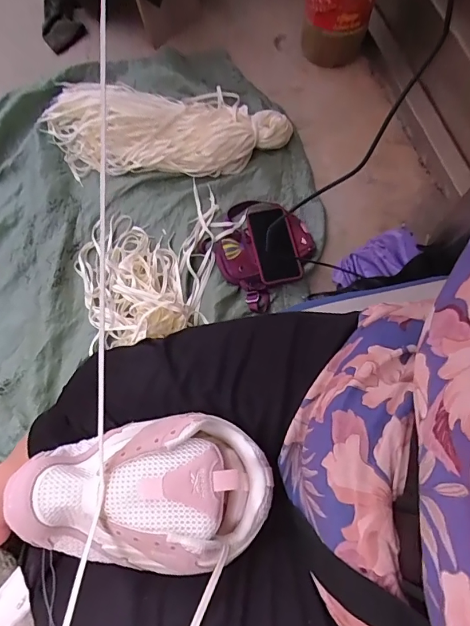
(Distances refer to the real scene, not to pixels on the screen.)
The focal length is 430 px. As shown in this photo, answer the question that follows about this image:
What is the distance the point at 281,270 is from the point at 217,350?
0.49 metres

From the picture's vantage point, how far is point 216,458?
352mm

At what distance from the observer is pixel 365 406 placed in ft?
1.05

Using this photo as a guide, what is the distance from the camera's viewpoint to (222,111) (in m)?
1.02

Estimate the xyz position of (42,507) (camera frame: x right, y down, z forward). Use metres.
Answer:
(-0.158, 0.159, 0.347)

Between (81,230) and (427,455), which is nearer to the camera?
(427,455)

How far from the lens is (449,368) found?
0.21 m

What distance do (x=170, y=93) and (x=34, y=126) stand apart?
0.34 meters

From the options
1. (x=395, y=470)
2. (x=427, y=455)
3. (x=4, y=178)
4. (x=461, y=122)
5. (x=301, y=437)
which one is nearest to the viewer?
(x=427, y=455)

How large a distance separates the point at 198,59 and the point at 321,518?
1149 millimetres

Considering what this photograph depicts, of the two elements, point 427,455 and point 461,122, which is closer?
point 427,455

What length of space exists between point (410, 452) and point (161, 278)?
656 millimetres

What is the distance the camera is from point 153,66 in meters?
1.07

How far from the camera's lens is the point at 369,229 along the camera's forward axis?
3.191 feet

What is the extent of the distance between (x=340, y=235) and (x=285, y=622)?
30.95 inches

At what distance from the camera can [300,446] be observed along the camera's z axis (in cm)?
38.9

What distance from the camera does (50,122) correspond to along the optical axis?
99.4 cm

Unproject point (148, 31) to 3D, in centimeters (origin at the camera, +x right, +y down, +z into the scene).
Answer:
(-22.1, -71.8, 110.9)

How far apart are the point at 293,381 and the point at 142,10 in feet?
3.51

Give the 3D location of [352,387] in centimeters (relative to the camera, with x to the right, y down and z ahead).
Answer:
(9.0, 5.7, 33.0)

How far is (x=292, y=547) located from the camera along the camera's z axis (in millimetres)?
351

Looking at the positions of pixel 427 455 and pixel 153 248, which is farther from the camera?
pixel 153 248

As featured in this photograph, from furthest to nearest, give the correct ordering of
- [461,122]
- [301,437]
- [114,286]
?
[461,122] > [114,286] > [301,437]
